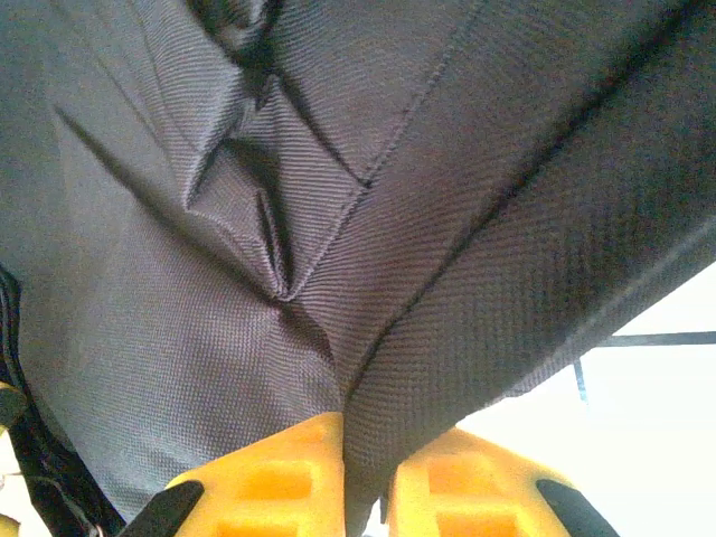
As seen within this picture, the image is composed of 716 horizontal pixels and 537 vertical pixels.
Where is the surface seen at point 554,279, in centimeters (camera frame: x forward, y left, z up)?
(6.6, -2.9, -0.1)

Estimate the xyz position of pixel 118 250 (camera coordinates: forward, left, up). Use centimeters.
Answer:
(17.2, 9.4, 0.9)

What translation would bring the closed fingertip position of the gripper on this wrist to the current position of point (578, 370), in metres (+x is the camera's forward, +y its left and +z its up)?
(0.057, -0.074, 0.001)

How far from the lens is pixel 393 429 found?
0.08 metres

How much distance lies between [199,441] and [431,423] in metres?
0.10

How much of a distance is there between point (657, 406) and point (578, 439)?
1.12 inches

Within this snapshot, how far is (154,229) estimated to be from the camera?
6.33 inches

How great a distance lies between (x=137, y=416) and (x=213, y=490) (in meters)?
0.11

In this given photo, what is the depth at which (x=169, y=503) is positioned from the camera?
0.06 meters

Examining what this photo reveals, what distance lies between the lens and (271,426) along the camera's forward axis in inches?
5.36

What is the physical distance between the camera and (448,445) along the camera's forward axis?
0.07 meters

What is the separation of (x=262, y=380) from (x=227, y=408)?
16 mm

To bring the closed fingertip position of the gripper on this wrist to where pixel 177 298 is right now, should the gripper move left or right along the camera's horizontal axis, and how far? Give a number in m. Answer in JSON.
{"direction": "left", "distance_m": 0.066}

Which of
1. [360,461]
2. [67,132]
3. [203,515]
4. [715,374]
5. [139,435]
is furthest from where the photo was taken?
[67,132]

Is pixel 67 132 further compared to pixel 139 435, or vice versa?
pixel 67 132

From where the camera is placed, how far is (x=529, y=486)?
61 millimetres

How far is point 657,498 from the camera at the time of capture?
14.0 cm

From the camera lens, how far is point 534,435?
164 millimetres

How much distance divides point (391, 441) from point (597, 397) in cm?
10.7

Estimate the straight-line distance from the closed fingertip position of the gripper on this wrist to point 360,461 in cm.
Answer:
1.6

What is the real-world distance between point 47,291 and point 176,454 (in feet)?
0.38

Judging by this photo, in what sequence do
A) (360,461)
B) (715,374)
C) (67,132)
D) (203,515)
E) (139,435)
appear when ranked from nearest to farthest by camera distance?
1. (203,515)
2. (360,461)
3. (715,374)
4. (139,435)
5. (67,132)

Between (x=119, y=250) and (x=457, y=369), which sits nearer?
(x=457, y=369)

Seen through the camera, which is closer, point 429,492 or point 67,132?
point 429,492

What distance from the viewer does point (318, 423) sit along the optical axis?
83mm

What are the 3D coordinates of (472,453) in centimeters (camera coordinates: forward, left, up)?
(7.0, -1.8, -2.9)

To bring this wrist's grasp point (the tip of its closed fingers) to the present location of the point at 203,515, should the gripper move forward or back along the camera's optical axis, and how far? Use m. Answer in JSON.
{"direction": "back", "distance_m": 0.037}
